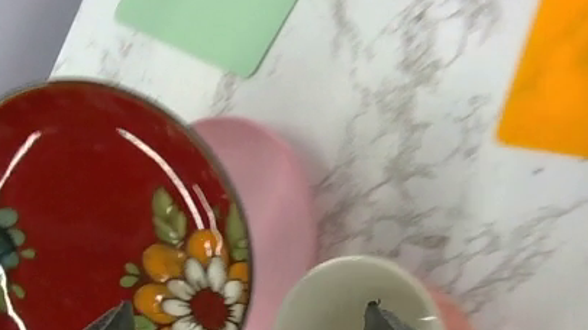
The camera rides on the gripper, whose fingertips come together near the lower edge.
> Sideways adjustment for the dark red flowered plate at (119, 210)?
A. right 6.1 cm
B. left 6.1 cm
B
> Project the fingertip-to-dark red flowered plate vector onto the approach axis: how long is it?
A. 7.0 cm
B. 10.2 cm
B
